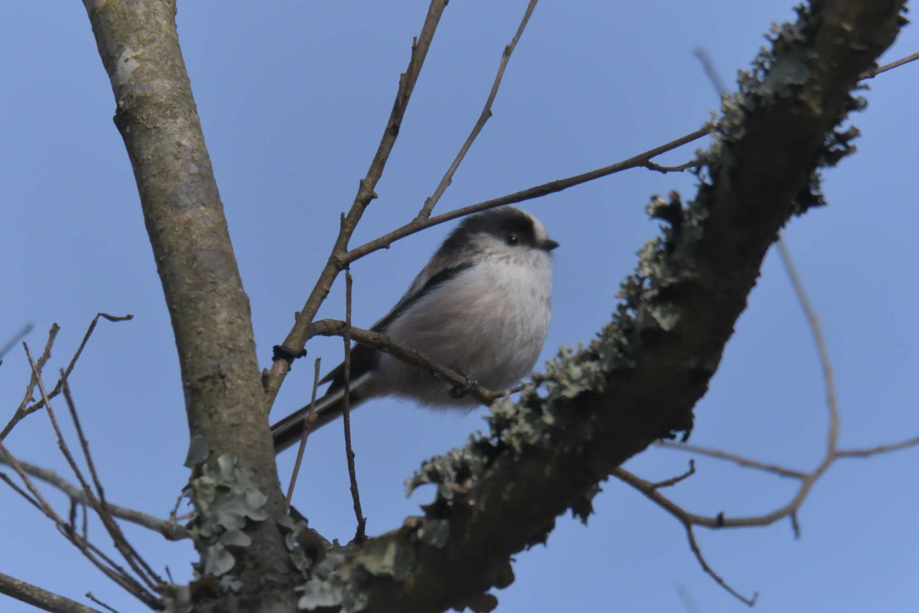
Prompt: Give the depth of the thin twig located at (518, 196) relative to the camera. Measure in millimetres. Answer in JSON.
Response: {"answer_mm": 411}

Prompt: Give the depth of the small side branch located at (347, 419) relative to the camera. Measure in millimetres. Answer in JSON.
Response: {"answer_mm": 376}

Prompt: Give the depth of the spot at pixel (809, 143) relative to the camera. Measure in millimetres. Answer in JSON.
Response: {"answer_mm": 289}

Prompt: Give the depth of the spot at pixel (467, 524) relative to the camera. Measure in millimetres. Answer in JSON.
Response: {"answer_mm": 314}

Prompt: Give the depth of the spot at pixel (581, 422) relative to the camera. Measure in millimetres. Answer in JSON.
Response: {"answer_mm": 305}

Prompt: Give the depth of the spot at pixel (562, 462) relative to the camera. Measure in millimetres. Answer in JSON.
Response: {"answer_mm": 306}

